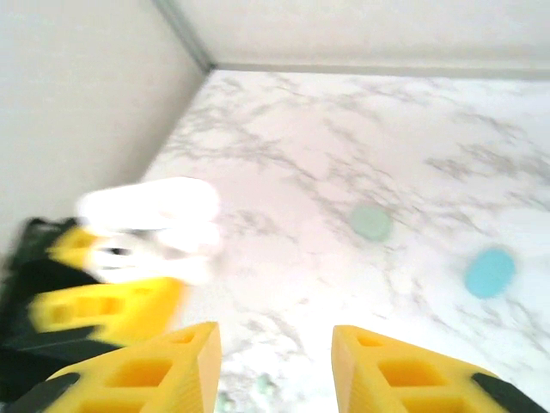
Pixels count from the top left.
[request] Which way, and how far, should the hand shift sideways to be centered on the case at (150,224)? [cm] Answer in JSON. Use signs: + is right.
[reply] {"right_cm": -5.7}
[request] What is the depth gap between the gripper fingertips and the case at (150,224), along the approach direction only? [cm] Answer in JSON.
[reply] {"answer_cm": 6.7}
